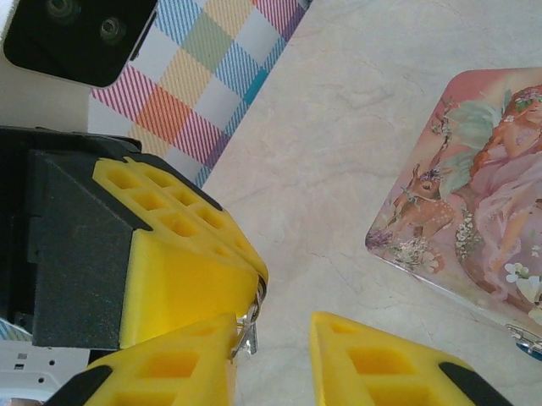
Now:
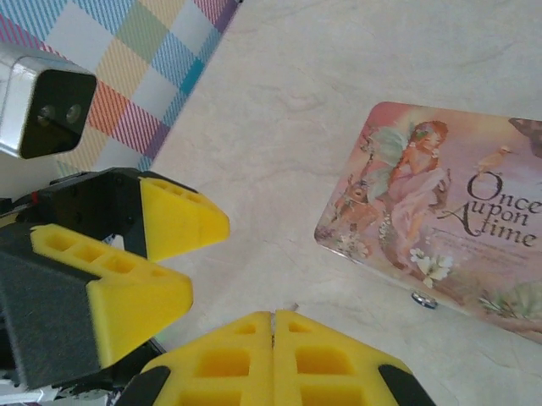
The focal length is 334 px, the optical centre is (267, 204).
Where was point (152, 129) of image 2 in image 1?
[213, 139]
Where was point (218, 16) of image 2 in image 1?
[285, 25]
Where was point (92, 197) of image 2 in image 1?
moved
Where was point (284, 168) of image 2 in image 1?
[342, 171]
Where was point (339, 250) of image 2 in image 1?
[396, 262]
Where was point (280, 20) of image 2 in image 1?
[347, 17]
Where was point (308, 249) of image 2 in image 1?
[364, 265]
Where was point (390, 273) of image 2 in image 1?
[473, 298]
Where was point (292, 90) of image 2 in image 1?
[356, 86]
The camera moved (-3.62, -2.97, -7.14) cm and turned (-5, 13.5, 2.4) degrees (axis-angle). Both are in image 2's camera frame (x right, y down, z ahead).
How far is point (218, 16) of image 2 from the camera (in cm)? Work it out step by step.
In image 1: (285, 25)
Lens distortion: small
Corrected for the turn = (285, 25) rotated by (5, -13.5, -2.4) degrees = (196, -17)
Shift in y = -17 - 16 = -33 px
Pixels from centre = -17 - 204 = -221 px
Depth = (focal length × move down - pixels from centre × move ahead) / shift = (334 × (-2.97) - (-221) × (-7.14)) / (-33) = (-991.98 - 1577.94) / (-33) = -2569.92 / (-33) = 77.9 cm
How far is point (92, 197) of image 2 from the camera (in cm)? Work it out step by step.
In image 1: it moved, so can't triangulate
Depth ≈ 19.2 cm
